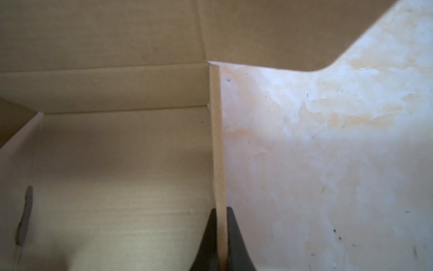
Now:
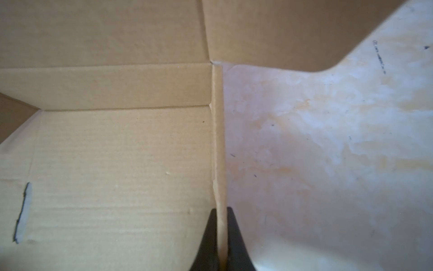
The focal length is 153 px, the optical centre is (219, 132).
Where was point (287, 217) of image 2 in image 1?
[243, 185]
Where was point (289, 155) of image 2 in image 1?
[246, 115]
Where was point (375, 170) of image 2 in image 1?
[328, 128]
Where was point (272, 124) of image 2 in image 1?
[228, 79]
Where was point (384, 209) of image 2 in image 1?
[333, 165]
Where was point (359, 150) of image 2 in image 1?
[315, 108]
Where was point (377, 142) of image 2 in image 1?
[330, 100]
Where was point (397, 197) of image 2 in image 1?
[344, 152]
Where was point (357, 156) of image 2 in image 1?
[313, 114]
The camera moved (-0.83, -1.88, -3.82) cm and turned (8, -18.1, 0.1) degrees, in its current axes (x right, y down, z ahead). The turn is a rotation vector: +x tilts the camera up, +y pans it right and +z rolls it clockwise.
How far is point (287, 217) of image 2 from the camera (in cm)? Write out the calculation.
Match in image 1: (243, 185)
Lens distortion: small, but non-square pixels can throw off triangulation
Estimated depth ≈ 14.3 cm
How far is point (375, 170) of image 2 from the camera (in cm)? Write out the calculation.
Match in image 1: (328, 128)
Lens distortion: small
Corrected for the turn = (328, 128) rotated by (-8, 18.1, -0.1) degrees = (428, 152)
Shift in x = 428 - 375 = 53 px
Pixels from centre = 428 - 219 = 209 px
Depth = (focal length × move right - pixels from centre × move ahead) / shift = (153 × (-0.83) - 209 × (-3.82)) / 53 = (-126.99 - (-798.38)) / 53 = 671.39 / 53 = 12.7 cm
